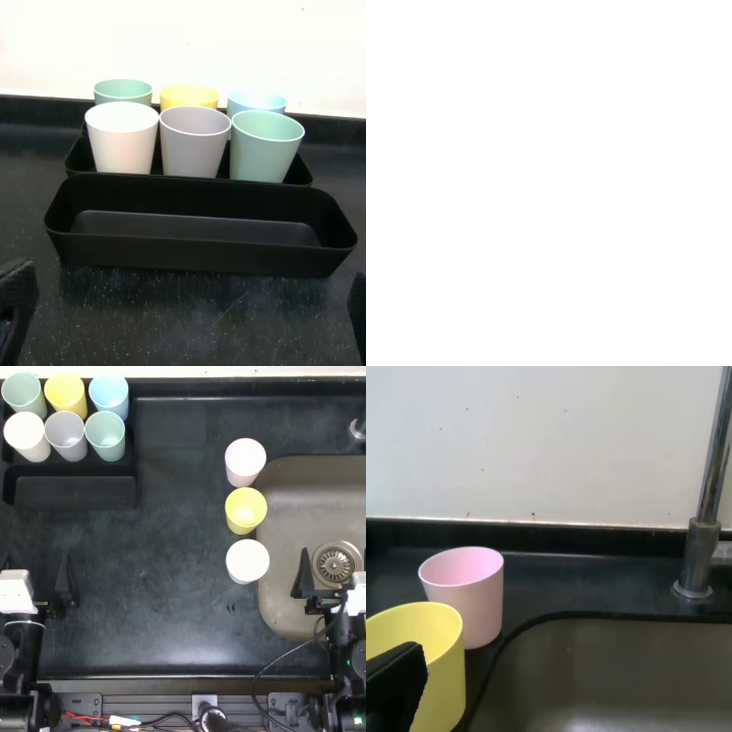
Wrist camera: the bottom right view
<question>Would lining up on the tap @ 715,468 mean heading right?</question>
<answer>yes</answer>
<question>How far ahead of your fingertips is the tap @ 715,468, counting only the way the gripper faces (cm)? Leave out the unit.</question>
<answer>29.5</answer>
